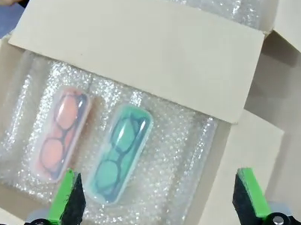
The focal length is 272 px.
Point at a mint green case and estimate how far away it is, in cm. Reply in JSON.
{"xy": [120, 152], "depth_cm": 39.8}
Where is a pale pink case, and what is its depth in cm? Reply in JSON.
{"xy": [63, 131], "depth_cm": 43.8}
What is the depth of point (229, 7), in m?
0.430
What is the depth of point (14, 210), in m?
0.351
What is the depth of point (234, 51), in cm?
34.2
